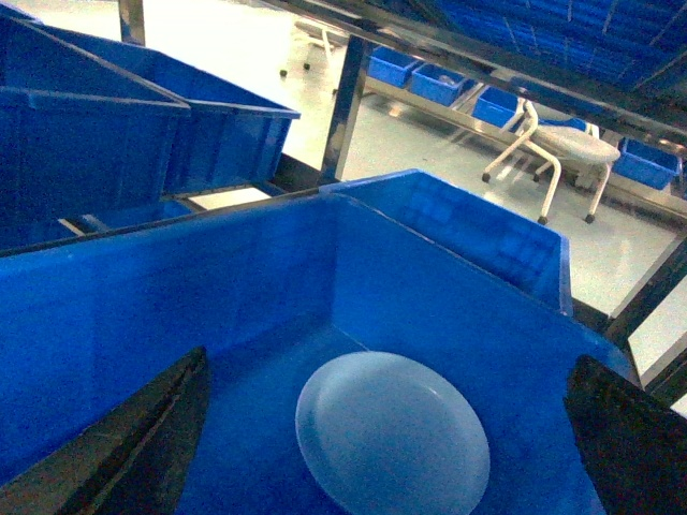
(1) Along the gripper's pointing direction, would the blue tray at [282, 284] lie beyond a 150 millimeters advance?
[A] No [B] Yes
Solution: [B]
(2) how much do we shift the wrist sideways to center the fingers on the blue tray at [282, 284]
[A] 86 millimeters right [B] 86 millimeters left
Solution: [B]
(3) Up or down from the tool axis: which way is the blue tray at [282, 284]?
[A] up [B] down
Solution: [B]
